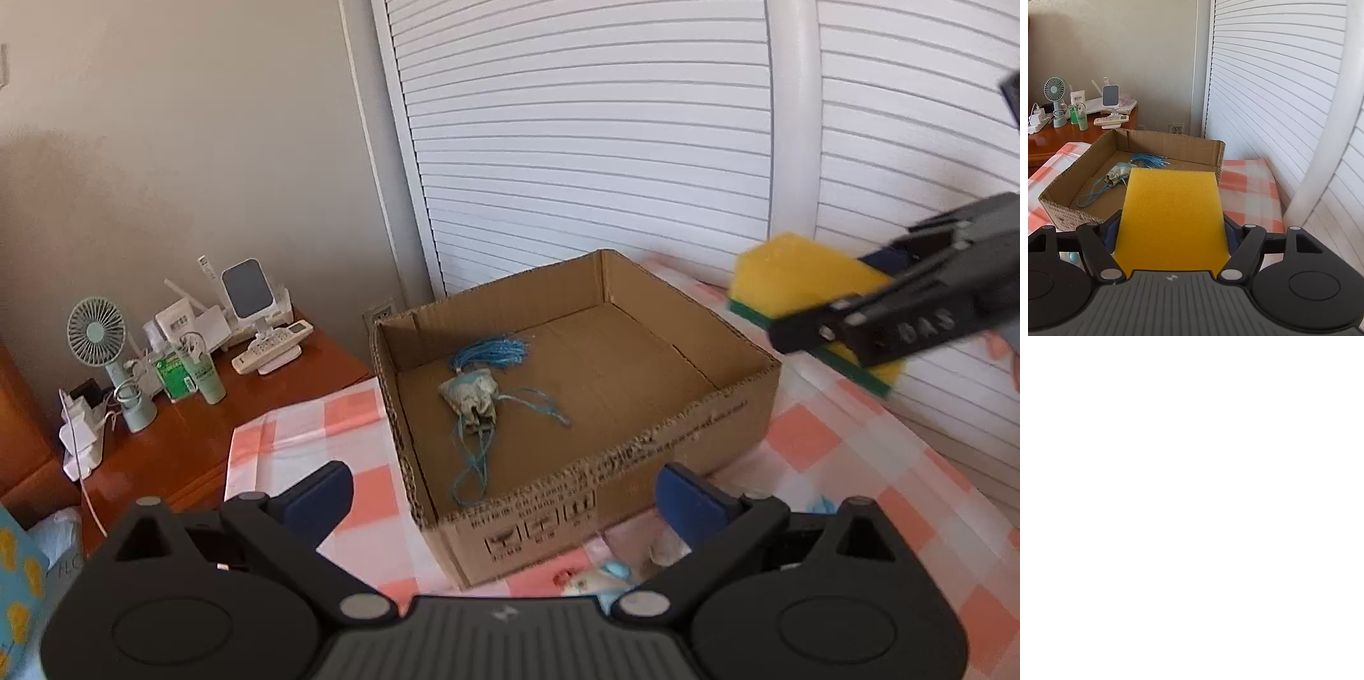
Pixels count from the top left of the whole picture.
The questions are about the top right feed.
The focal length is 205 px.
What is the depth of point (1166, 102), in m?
0.972
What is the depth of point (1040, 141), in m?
0.652
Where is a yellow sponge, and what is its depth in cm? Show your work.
Pixel: (1172, 215)
Edges: (1120, 223), (1224, 221)
Apparent size = √((1224 - 1120)² + (223 - 221)²) = 104 px
Real size ≈ 6.5 cm
Distance = focal length · real size / apparent size = 205 · 6.5 / 104 = 12.8 cm
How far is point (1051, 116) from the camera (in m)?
0.796
